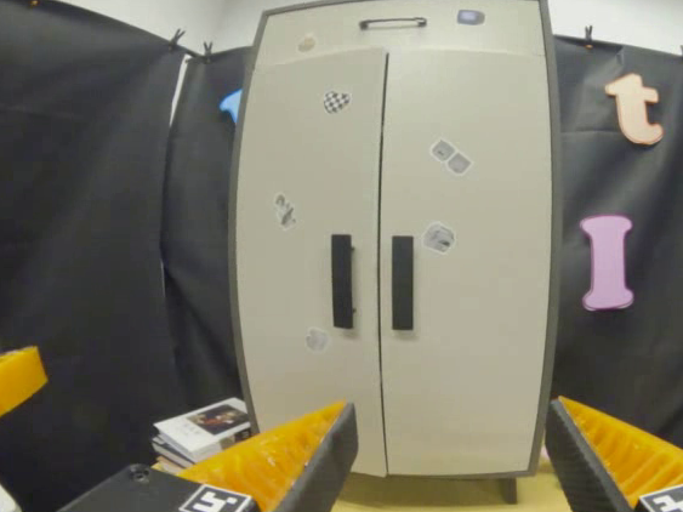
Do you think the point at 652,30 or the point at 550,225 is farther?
the point at 652,30

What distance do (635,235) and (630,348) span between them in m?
0.394

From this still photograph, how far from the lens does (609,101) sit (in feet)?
2.939

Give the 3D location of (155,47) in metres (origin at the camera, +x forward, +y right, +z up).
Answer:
(1.010, -0.669, 0.746)

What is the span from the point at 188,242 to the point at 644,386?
1.534 m

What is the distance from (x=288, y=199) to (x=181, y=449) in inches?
24.55

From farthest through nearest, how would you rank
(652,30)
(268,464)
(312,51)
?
(652,30), (312,51), (268,464)

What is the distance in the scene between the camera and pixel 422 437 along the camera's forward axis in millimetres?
544

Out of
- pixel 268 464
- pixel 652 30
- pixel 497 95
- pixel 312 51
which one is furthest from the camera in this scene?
pixel 652 30

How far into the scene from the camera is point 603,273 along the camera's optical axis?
3.014 ft

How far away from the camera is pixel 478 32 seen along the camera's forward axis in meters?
0.520

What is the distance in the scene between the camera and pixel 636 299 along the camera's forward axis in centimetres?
88.5

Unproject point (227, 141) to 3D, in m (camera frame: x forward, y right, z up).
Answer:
(1.167, -0.381, 0.404)

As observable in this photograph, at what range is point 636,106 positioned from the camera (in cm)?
85.9

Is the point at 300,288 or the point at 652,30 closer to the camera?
the point at 300,288

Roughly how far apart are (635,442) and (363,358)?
0.486m

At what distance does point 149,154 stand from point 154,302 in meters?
0.510

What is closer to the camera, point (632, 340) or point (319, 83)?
point (319, 83)

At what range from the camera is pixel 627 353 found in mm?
895

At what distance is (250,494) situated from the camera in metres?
0.087

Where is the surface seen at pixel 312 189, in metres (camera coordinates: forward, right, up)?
(0.568, -0.045, 0.109)

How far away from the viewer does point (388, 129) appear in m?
0.517

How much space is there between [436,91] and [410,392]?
50.2cm
